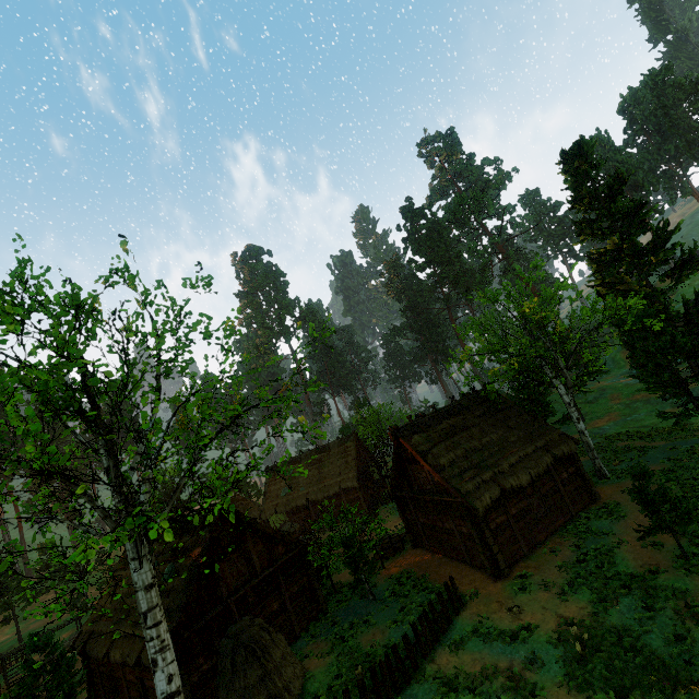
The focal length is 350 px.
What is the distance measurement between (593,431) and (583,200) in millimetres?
21110

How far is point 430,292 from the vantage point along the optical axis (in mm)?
68500

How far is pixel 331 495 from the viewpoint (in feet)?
120

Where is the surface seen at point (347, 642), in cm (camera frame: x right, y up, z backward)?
(-8, -1363, -1625)

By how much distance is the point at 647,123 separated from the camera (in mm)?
67062

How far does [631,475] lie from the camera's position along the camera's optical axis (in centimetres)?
1377

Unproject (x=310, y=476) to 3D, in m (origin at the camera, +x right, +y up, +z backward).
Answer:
(-4.36, -14.30, -39.28)

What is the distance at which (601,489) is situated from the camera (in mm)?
20766

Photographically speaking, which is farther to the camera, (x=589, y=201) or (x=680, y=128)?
(x=680, y=128)

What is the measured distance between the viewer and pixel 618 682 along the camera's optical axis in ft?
31.5

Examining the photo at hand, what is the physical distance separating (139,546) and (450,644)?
474 inches

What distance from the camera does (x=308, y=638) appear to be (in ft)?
58.7

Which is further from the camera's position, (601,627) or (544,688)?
(601,627)

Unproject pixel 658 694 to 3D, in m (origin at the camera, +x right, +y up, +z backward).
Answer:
(7.84, -8.76, -8.88)

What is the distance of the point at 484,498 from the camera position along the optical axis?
17109mm

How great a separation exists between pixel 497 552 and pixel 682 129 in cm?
8620

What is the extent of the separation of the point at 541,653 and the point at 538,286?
67.6 metres

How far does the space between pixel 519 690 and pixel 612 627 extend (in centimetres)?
377

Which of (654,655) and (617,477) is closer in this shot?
(654,655)

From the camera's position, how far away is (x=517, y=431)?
20.8m

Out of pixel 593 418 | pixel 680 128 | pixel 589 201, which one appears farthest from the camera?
pixel 680 128

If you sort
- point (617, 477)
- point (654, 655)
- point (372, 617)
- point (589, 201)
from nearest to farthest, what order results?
1. point (654, 655)
2. point (372, 617)
3. point (617, 477)
4. point (589, 201)

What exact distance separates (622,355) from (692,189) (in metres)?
38.8
